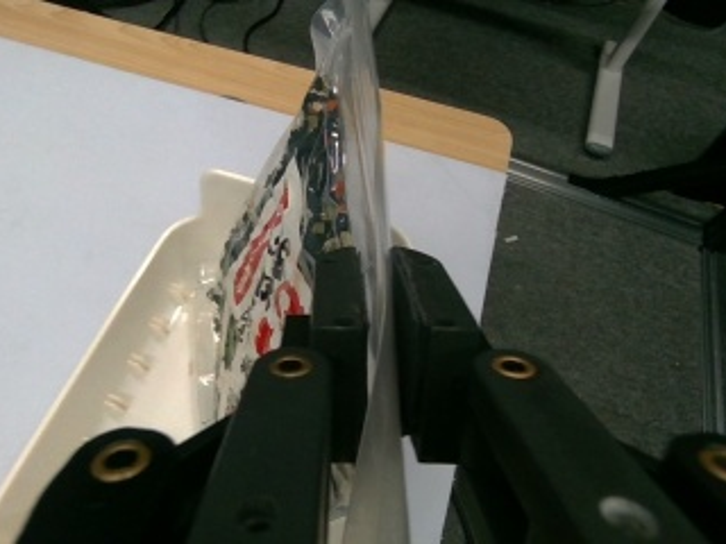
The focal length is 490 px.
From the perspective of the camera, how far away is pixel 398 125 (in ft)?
1.428

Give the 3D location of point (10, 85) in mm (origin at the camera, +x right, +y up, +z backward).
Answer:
(-296, 157, -391)

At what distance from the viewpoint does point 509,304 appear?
109.0cm

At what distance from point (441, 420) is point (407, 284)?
0.081 feet

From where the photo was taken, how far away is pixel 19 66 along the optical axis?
0.402 meters

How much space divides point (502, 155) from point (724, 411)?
93.7cm

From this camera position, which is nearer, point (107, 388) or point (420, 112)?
point (107, 388)

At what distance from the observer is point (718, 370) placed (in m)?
1.081

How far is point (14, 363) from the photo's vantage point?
0.284 metres

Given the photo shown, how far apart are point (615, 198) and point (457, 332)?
135.0 cm

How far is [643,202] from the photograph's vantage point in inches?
50.05

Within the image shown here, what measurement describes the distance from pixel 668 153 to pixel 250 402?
1.592 metres

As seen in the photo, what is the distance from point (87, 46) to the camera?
17.62 inches

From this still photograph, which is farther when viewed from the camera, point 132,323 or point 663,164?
point 663,164

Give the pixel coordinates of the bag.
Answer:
(289, 273)

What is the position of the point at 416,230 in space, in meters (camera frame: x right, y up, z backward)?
(0.038, 0.031, -0.366)

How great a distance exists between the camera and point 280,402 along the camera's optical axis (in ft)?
0.210

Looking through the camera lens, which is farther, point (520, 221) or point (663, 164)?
point (663, 164)
